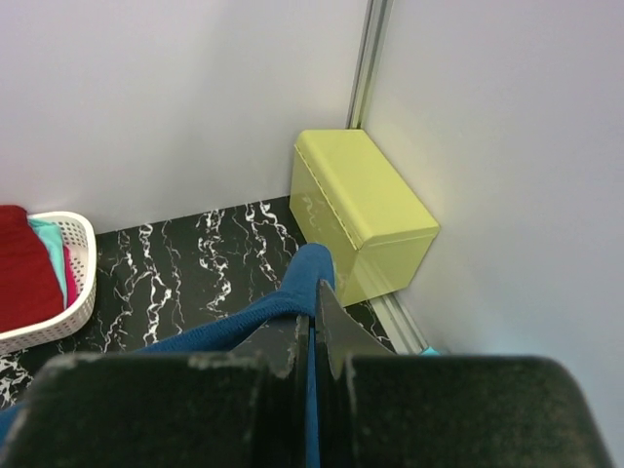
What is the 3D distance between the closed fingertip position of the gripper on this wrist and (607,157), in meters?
0.38

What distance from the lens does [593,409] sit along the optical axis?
0.44 metres

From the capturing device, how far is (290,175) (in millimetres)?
848

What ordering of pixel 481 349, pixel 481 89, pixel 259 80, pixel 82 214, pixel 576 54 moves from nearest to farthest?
pixel 576 54
pixel 481 89
pixel 481 349
pixel 259 80
pixel 82 214

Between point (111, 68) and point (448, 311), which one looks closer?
point (111, 68)

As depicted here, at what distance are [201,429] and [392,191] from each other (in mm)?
641

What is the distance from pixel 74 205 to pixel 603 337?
0.83 m

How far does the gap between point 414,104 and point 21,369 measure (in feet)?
2.46

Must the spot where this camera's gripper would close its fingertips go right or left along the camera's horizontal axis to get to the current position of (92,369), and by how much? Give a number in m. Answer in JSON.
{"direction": "left", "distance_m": 0.018}

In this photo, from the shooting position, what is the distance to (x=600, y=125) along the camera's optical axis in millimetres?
374

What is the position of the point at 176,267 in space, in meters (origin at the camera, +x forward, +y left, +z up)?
(0.740, 0.270, -0.057)

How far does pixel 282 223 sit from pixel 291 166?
126mm

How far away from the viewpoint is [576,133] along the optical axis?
0.40 metres

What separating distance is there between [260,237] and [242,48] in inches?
14.30

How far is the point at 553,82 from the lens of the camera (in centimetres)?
40.6

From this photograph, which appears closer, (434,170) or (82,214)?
(434,170)

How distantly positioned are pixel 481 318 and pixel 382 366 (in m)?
0.62

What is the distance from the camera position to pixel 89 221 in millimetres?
743

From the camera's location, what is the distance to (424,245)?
0.65m

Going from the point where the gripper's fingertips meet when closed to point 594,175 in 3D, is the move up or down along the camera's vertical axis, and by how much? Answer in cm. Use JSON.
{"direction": "up", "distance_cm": 8.4}

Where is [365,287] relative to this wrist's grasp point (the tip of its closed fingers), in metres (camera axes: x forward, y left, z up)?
(0.538, -0.090, -0.068)

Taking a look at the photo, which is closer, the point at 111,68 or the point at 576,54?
the point at 576,54

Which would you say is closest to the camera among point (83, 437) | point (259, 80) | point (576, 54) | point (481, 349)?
point (83, 437)

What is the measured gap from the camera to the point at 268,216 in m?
0.84

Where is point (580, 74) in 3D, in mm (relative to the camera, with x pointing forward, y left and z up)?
(381, -267, 165)

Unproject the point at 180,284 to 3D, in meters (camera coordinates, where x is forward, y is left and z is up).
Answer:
(0.717, 0.254, -0.087)

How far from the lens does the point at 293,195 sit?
821 millimetres
